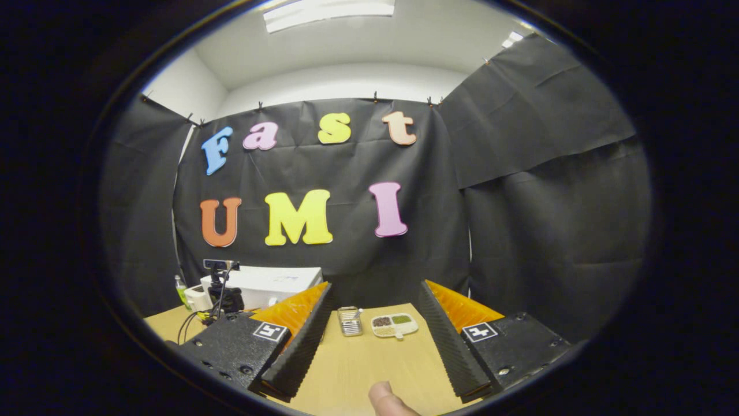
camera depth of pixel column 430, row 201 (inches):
44
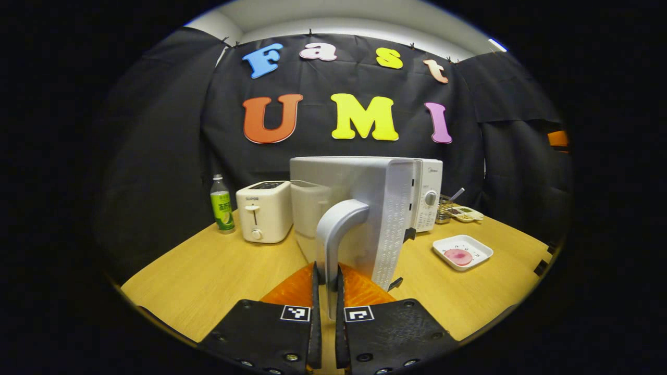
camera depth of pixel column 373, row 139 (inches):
30
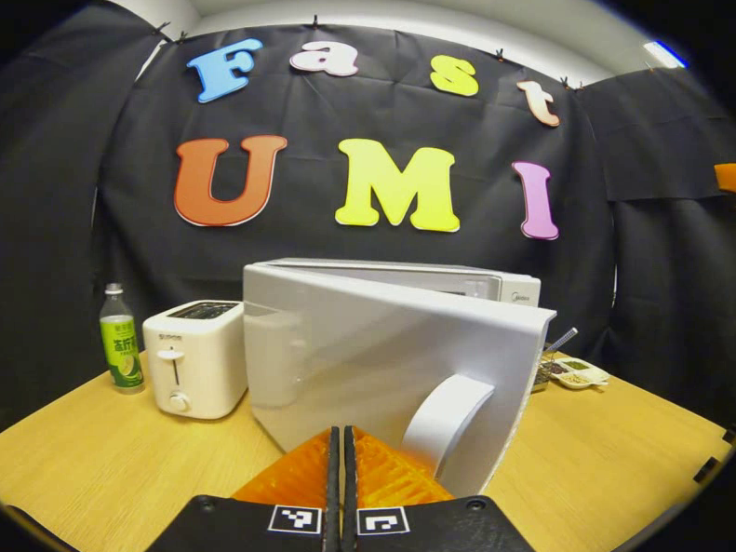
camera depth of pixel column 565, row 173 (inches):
33
